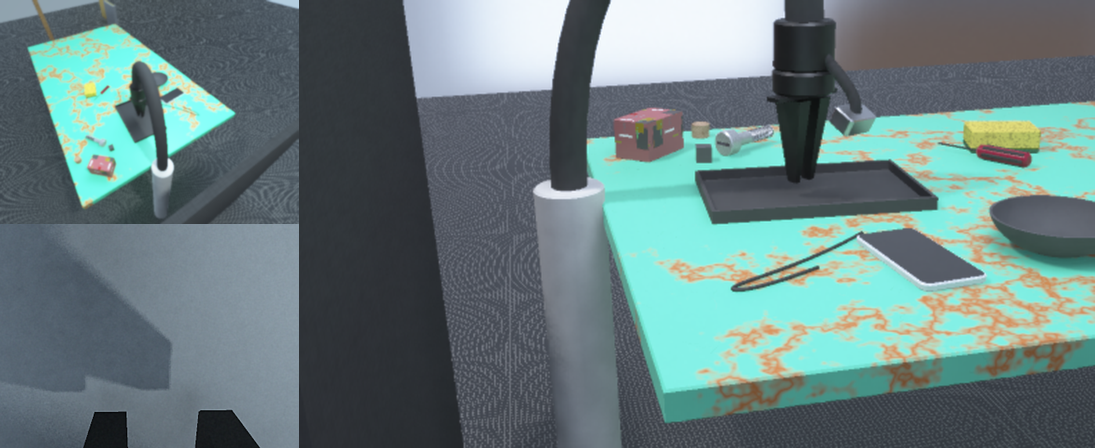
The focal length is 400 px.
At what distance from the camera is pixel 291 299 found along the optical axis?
0.105 meters

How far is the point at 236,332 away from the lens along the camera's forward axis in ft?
0.356

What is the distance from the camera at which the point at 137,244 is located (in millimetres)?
95

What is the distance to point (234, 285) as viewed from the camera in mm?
102

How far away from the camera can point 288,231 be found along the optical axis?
0.318ft

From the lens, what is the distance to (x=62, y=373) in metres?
0.110

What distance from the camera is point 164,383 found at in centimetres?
11.4

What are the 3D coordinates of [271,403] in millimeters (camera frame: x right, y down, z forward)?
(36, 20, 121)

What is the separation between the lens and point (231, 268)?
10.0cm

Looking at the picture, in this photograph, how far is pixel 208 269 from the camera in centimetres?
10.0

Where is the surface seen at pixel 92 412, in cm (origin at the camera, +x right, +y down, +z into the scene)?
(-1.7, 2.2, 11.7)
